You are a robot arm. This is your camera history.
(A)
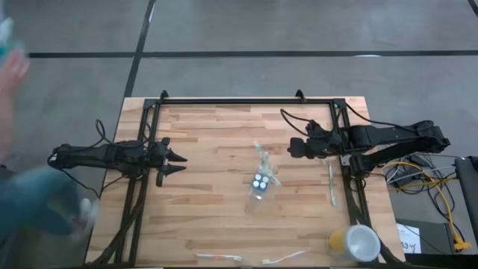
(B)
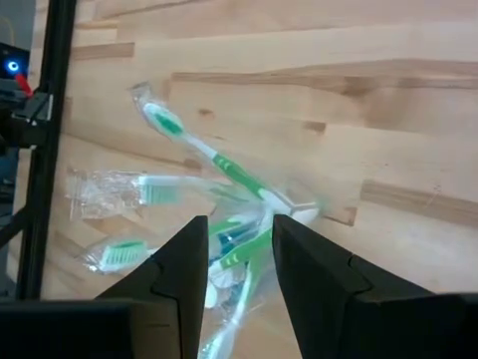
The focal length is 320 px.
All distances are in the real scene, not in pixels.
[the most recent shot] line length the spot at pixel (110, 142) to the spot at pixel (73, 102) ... 14.4 centimeters.
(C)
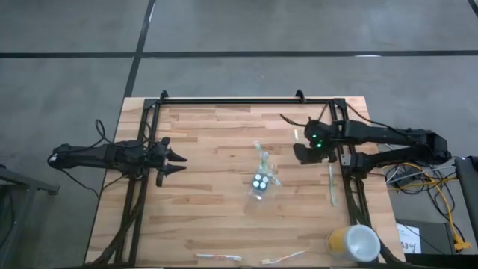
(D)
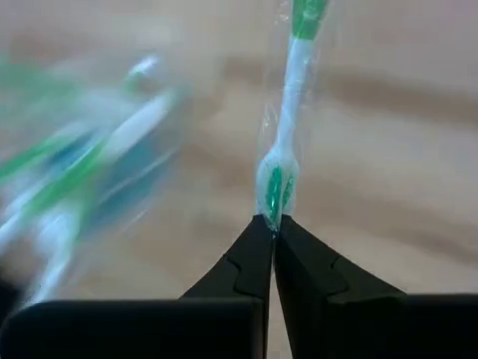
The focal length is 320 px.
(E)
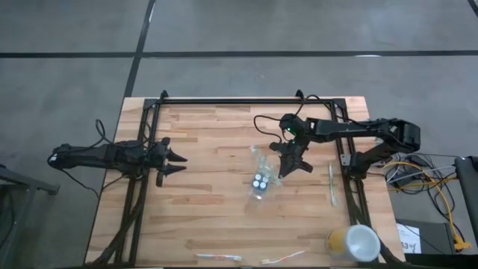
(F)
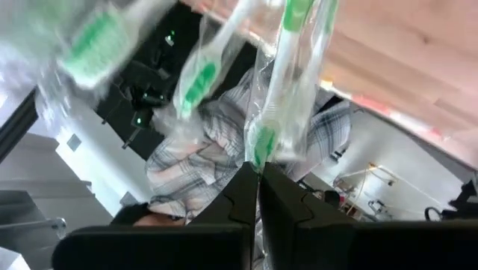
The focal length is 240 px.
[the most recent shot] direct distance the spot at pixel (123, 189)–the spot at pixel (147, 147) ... 158.1 centimeters.
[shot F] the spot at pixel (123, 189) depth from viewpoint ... 371.8 centimeters.
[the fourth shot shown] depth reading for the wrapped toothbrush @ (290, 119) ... 20.3 centimeters.
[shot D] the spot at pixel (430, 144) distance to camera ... 17.3 centimeters.
